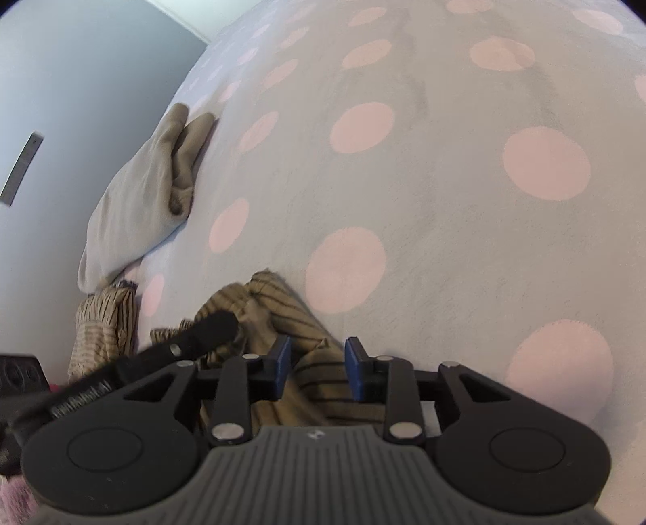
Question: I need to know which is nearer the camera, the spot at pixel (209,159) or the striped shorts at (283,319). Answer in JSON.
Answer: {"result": "striped shorts at (283,319)"}

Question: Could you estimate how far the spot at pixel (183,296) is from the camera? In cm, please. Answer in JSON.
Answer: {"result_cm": 35.4}

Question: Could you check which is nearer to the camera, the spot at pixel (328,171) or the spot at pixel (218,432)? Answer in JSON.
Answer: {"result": "spot at pixel (218,432)"}

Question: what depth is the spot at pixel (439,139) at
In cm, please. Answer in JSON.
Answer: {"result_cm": 21.4}

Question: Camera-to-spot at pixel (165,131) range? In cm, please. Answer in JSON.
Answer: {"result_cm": 43.7}

